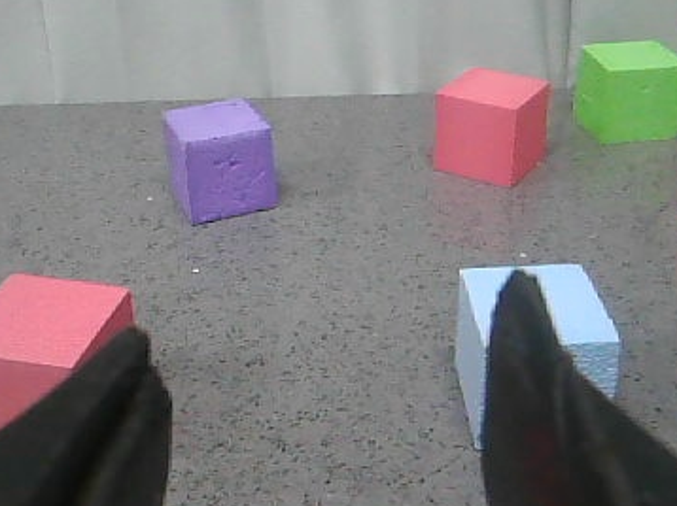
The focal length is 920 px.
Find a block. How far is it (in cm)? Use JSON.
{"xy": [36, 325], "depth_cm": 41.1}
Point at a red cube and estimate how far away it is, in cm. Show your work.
Location: (490, 116)
Opposite edges: (437, 122), (544, 132)
Size in the image = sqrt((544 - 437)**2 + (132 - 122)**2) = 107 px
Real size ~ 7.8 cm
Distance from the camera = focal length * real size / size in the image = 920 * 7.8 / 107 = 67.1 cm
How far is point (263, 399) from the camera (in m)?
0.456
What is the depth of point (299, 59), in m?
0.797
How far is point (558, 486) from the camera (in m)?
0.095
